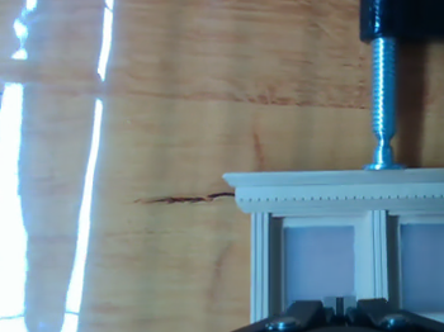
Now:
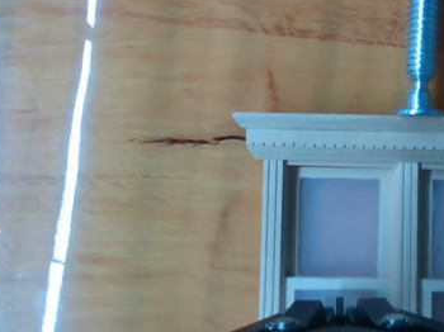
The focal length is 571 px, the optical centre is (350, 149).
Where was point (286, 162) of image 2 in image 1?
[270, 215]
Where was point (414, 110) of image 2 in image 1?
[378, 165]
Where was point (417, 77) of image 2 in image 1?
[381, 136]
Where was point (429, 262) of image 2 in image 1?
[400, 298]
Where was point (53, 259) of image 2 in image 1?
[67, 310]
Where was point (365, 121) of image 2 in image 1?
[337, 175]
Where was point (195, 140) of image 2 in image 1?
[193, 197]
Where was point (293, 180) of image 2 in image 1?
[278, 230]
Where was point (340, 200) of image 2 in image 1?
[320, 246]
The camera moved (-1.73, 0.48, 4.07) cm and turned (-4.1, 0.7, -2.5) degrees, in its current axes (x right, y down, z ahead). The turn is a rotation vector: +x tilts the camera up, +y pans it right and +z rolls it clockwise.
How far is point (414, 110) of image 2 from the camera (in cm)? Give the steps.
Same point in image 1: (378, 165)
Lens distortion: small
Corrected for the turn = (378, 165) rotated by (4.1, -0.7, 2.5) degrees = (371, 125)
Shift in x = 371 - 414 = -43 px
Pixels from centre = 371 - 350 = 21 px
Depth = (focal length · move right - pixels from centre · move ahead) / shift = (571 · (-1.73) - 21 · 4.07) / (-43) = (-987.83 - 85.47) / (-43) = -1073.3 / (-43) = 25.0 cm
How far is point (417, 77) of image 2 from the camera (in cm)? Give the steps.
Same point in image 1: (381, 136)
Lens distortion: small
Corrected for the turn = (381, 136) rotated by (4.1, -0.7, 2.5) degrees = (376, 96)
Shift in x = 376 - 417 = -41 px
Pixels from centre = 376 - 350 = 26 px
Depth = (focal length · move right - pixels from centre · move ahead) / shift = (571 · (-1.73) - 26 · 4.07) / (-41) = (-987.83 - 105.82) / (-41) = -1093.65 / (-41) = 26.7 cm
